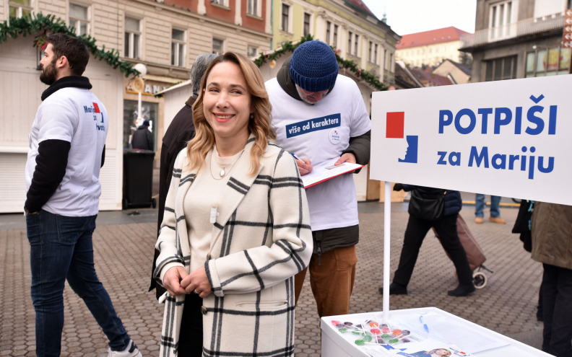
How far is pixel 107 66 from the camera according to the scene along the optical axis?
32.0ft

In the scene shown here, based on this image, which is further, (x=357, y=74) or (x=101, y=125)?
(x=357, y=74)

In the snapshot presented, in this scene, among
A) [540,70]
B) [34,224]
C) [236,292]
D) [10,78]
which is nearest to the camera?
[236,292]

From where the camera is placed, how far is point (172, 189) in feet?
6.52

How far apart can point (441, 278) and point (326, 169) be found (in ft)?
13.5

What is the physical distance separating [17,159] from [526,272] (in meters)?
8.61

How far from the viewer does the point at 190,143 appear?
6.59 ft

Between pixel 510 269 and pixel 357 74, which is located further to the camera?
pixel 357 74

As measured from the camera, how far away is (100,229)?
26.8 ft

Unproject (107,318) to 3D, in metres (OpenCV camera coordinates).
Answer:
(-1.17, 0.92, 3.25)

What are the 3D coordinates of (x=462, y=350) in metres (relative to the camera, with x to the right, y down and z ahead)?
(0.64, 0.63, 1.81)

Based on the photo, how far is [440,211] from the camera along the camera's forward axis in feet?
16.6

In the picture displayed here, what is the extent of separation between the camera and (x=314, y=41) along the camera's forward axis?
2494mm

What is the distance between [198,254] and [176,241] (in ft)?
0.47

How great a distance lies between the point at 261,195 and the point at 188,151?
42 cm

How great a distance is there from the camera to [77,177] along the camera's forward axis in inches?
116

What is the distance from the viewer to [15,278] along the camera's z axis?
5293 mm

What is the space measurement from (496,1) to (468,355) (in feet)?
135

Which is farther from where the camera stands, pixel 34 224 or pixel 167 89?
pixel 167 89

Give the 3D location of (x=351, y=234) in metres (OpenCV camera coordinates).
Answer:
(0.35, 0.30, 2.66)

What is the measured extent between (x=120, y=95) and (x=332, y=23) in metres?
28.4

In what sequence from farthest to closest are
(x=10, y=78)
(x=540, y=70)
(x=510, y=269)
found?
(x=540, y=70) → (x=10, y=78) → (x=510, y=269)

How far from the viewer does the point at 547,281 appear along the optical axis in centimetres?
350
